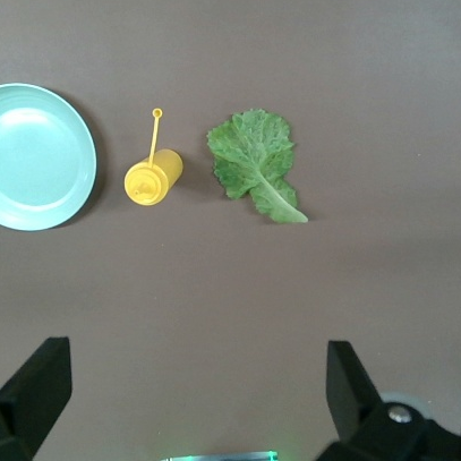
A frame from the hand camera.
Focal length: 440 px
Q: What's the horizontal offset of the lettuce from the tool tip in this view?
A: 42 millimetres to the right
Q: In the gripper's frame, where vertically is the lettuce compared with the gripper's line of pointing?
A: 49 millimetres up
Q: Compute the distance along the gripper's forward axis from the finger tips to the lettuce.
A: 435 millimetres
